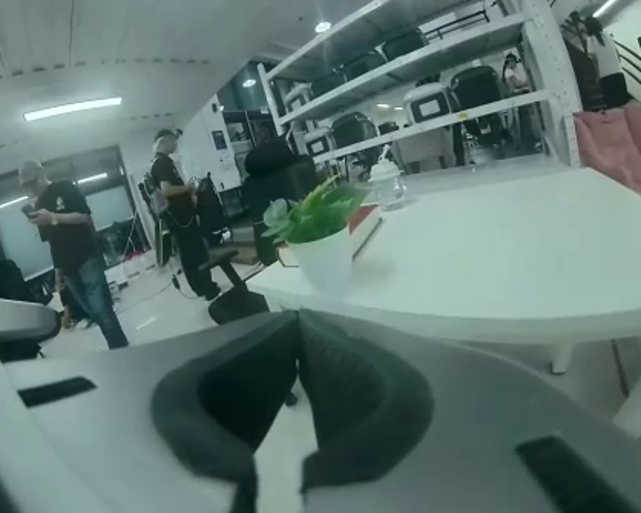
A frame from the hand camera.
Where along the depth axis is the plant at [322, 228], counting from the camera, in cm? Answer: 35.6 cm.
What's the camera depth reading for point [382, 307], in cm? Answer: 31.9 cm.
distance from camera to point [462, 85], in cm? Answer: 100.2 cm.
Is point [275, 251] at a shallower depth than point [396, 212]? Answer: No.
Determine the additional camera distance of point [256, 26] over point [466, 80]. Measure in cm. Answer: 82.5 cm.
